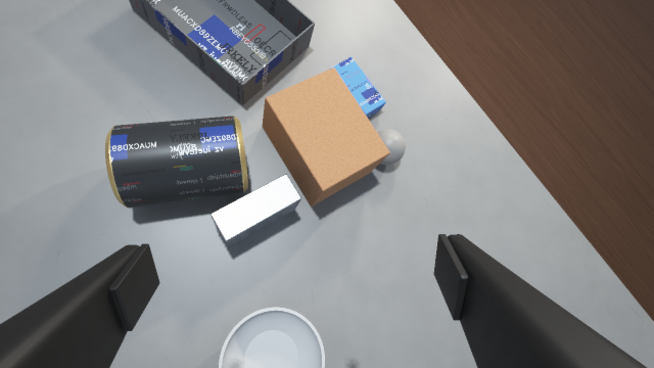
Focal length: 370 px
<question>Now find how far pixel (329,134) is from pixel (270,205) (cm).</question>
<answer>approx. 8.7 cm</answer>
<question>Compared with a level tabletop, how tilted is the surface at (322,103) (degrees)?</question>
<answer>approx. 0°</answer>
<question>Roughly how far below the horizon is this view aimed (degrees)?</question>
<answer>approx. 70°</answer>
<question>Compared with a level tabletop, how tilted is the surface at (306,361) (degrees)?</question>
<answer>approx. 36°</answer>
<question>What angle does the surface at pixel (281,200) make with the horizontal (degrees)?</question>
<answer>approx. 1°</answer>
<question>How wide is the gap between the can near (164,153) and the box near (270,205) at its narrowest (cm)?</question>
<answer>approx. 0.6 cm</answer>
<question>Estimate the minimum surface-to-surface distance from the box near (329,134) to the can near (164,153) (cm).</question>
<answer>approx. 2.8 cm</answer>
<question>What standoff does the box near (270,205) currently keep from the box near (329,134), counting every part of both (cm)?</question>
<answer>approx. 1.6 cm</answer>
